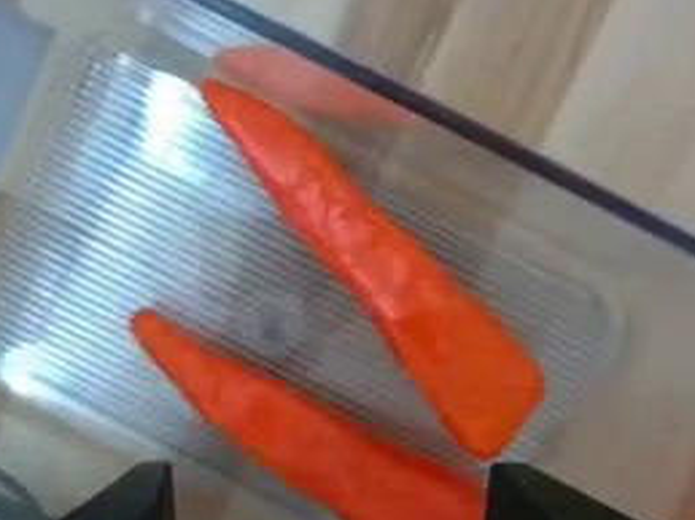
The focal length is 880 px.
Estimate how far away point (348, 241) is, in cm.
27.1
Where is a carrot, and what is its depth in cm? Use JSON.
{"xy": [472, 370], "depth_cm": 26.6}
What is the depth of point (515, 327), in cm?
29.5
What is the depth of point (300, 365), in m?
0.303
